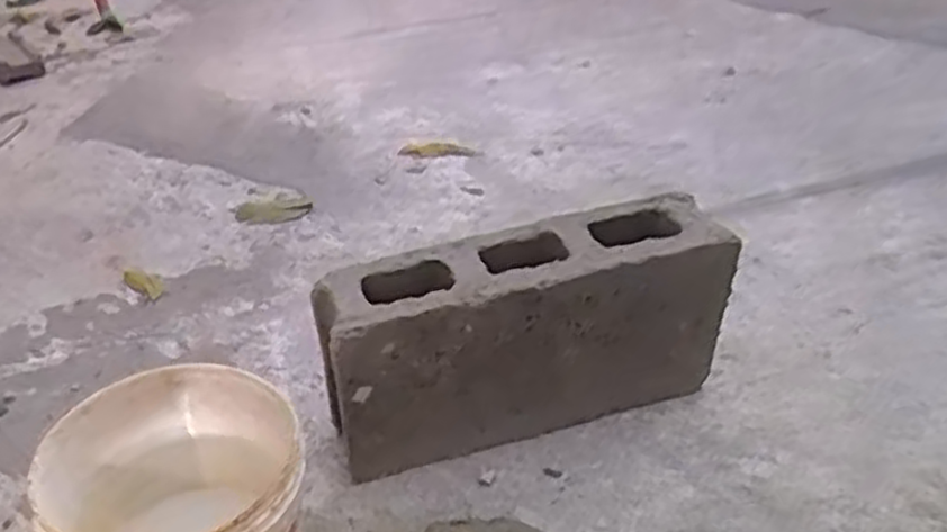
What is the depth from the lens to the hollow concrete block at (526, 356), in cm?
83.7
